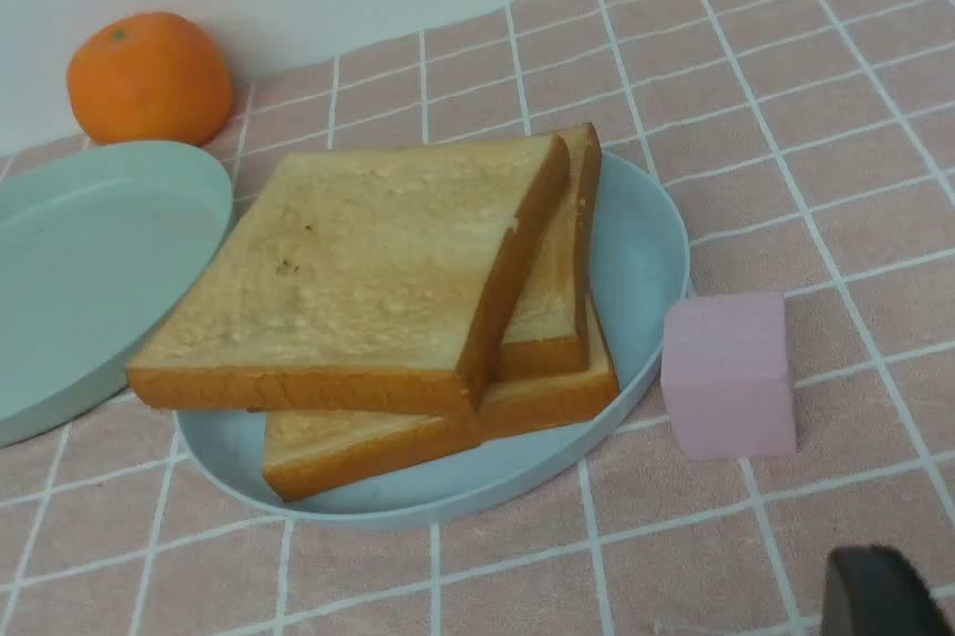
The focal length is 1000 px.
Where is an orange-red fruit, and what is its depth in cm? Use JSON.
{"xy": [148, 75], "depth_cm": 49.2}
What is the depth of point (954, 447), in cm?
28.1
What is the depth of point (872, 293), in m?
0.330
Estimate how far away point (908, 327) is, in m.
0.315
